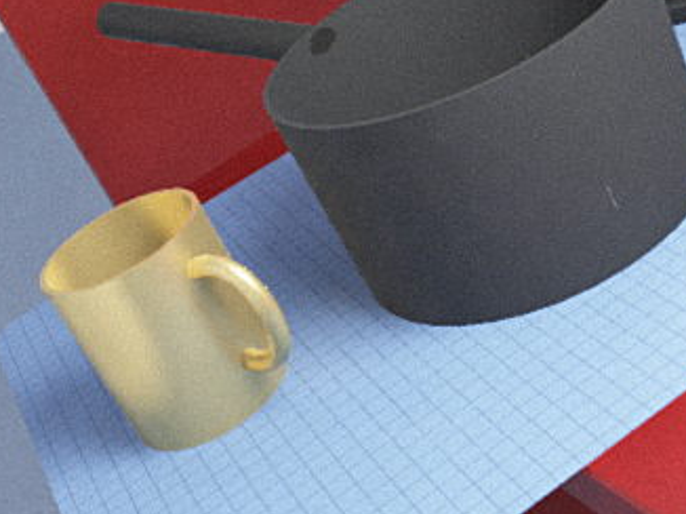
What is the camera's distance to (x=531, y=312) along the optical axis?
0.635 metres

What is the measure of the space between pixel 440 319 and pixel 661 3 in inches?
7.16

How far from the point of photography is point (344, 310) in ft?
2.347

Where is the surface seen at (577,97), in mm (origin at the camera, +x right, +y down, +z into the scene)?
(101, -68, 589)

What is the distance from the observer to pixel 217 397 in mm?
663

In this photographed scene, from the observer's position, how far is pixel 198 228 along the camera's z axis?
650mm

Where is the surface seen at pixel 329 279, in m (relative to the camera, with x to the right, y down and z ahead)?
(-0.007, 0.012, 0.750)

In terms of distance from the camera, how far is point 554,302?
0.631 meters

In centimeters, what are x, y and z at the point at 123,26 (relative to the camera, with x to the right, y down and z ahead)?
(-12.9, -13.5, 82.5)

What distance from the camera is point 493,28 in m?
0.767

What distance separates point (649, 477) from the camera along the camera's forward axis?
51.3 cm

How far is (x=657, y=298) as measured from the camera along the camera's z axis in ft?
1.966

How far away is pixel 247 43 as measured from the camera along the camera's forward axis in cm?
76.2
